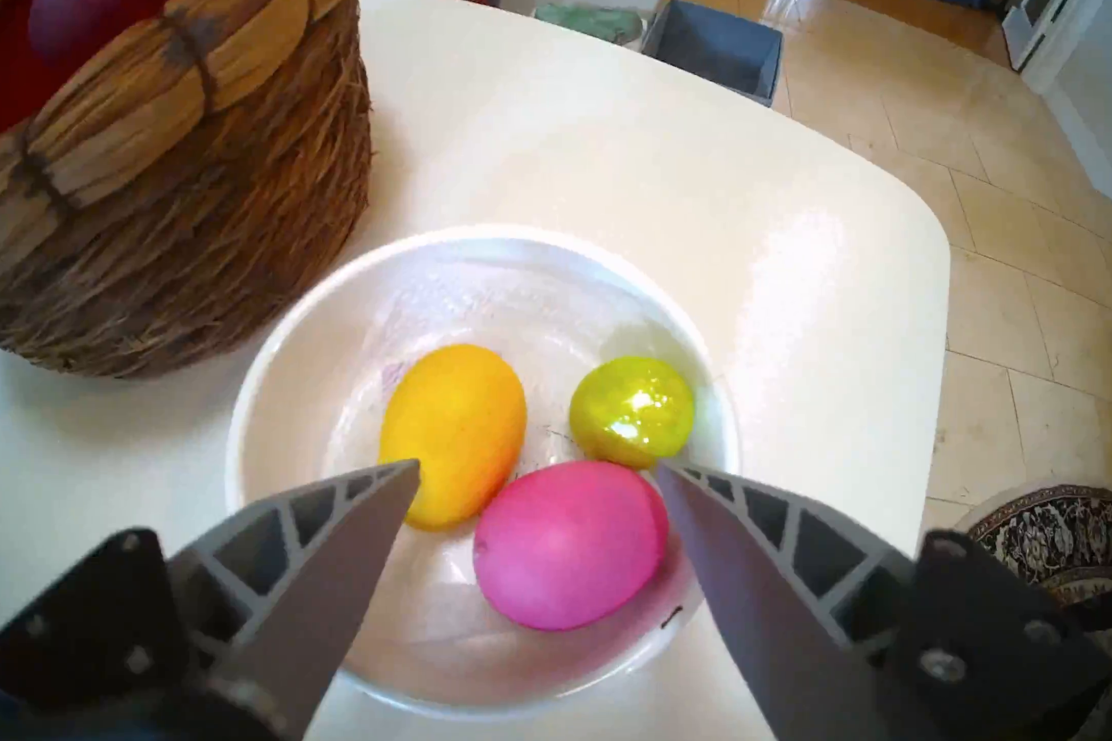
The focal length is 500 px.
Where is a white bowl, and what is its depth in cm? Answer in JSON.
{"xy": [551, 302], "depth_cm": 17.7}
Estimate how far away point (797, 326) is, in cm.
21.7
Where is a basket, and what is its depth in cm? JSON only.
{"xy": [183, 190], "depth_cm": 12.4}
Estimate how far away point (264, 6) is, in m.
0.114
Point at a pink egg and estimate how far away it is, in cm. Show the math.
Position in the image: (569, 542)
Edges: (546, 468), (595, 620)
Span in the image = √((595 − 546)² + (620 − 468)²) = 160 px
True span ≈ 3.8 cm
Depth = focal length × true span / span in the image = 500 × 3.8 / 160 = 11.9 cm
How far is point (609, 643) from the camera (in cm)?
11.3
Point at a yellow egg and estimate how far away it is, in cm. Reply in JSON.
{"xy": [455, 415], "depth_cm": 13.4}
